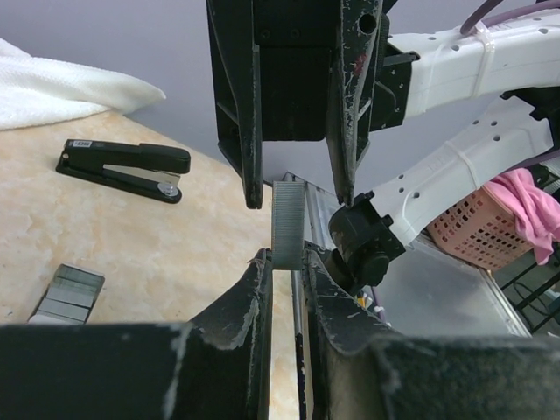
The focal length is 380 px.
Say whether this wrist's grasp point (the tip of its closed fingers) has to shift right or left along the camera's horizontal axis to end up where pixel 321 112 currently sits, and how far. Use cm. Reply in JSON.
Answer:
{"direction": "right", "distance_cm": 2.0}

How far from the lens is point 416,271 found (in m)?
0.744

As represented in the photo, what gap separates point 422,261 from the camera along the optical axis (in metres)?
0.797

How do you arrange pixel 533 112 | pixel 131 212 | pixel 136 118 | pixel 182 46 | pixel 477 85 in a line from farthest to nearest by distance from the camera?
pixel 136 118 → pixel 182 46 → pixel 131 212 → pixel 533 112 → pixel 477 85

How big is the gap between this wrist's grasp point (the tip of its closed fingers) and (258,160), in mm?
41

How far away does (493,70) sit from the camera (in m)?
0.324

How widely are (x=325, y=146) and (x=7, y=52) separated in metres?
0.522

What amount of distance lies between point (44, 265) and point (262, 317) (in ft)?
1.115

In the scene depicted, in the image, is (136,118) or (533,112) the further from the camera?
(136,118)

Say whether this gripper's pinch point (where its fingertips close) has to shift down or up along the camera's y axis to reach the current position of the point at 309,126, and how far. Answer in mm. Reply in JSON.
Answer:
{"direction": "up", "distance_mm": 66}

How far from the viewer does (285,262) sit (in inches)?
5.96

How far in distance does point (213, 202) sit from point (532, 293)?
2.971 m

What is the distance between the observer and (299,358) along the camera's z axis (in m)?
0.425

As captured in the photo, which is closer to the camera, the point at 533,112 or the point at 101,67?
the point at 533,112

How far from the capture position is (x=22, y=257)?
0.344 m

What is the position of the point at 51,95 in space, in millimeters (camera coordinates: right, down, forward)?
(-314, -157, 521)

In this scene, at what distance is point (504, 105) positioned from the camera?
40.2 centimetres

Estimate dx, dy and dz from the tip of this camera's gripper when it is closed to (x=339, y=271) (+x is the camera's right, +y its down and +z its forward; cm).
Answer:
(7.3, 5.9, 32.8)

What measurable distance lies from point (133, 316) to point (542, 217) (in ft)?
2.863

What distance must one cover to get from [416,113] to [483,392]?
32.3 cm

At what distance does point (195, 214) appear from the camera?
523 millimetres

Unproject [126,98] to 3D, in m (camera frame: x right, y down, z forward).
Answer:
(-0.248, -0.180, 0.613)

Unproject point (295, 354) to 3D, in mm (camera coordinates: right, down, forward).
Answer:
(17, 164, 427)

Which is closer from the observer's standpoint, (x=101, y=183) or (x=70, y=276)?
(x=70, y=276)

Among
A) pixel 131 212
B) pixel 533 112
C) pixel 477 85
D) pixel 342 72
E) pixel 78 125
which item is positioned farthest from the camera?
pixel 78 125

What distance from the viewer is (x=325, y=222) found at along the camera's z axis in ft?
2.290

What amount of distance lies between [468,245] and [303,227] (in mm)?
844
